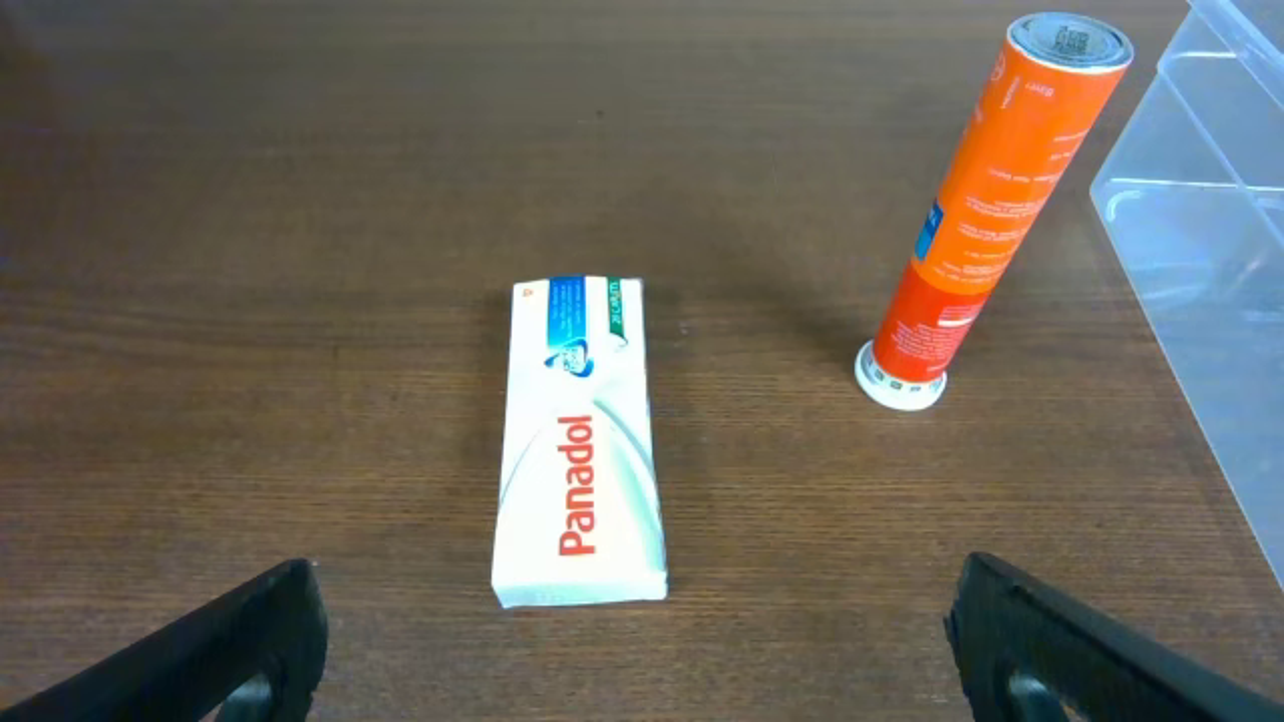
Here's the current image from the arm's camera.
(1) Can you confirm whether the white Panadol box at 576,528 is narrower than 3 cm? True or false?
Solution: false
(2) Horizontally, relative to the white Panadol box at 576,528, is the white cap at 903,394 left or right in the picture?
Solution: right
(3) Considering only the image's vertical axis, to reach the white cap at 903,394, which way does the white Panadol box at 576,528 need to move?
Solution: up
